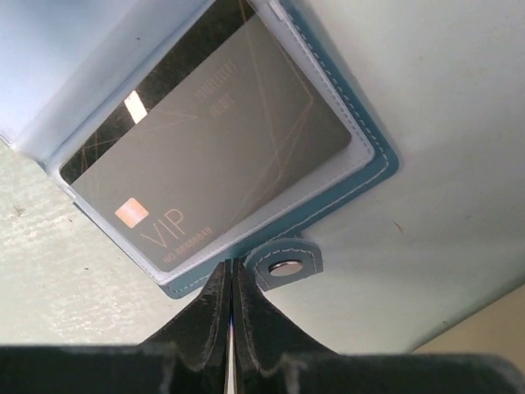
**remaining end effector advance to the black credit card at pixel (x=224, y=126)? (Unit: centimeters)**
1.9 cm.

